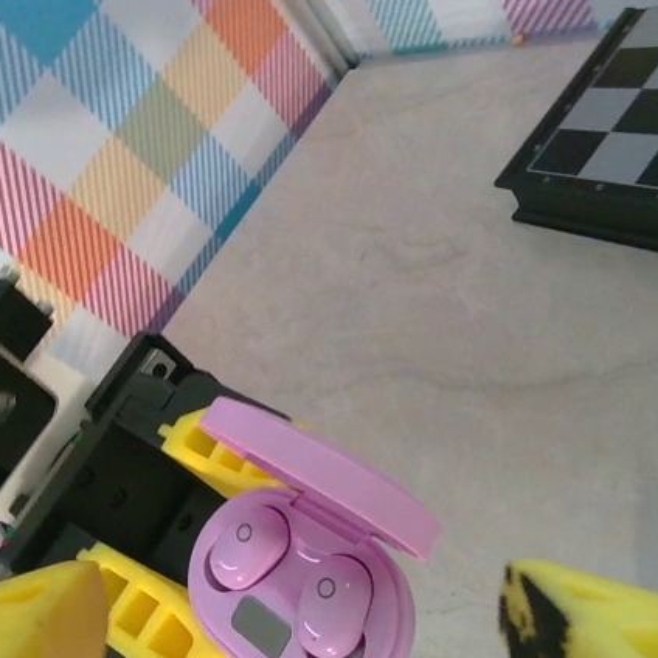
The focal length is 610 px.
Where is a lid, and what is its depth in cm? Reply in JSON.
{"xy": [304, 461], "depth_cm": 11.5}
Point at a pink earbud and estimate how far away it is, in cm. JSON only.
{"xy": [335, 599], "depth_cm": 12.9}
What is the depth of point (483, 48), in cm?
64.5
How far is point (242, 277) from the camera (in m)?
0.67
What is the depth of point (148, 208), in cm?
72.5
